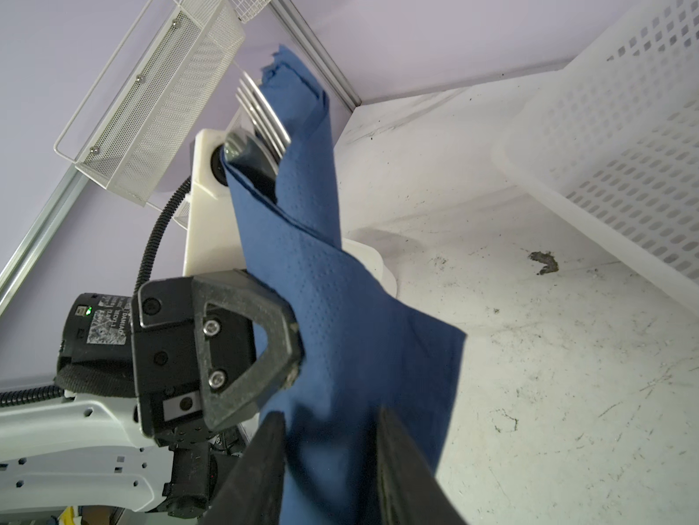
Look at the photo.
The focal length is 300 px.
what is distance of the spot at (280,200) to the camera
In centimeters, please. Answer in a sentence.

In this image, the depth of the spot at (280,200) is roughly 8.5 centimeters.

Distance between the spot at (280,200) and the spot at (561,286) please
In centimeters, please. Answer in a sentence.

The spot at (561,286) lies at a distance from the spot at (280,200) of about 35.2 centimeters.

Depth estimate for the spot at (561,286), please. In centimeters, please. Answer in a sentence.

From where the picture was taken, the spot at (561,286) is about 33.5 centimeters away.

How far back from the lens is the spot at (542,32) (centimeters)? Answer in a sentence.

The camera is separated from the spot at (542,32) by 44.4 centimeters.

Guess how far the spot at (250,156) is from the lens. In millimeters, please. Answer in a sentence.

From where the picture was taken, the spot at (250,156) is about 103 millimeters away.

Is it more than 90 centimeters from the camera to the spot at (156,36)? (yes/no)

No

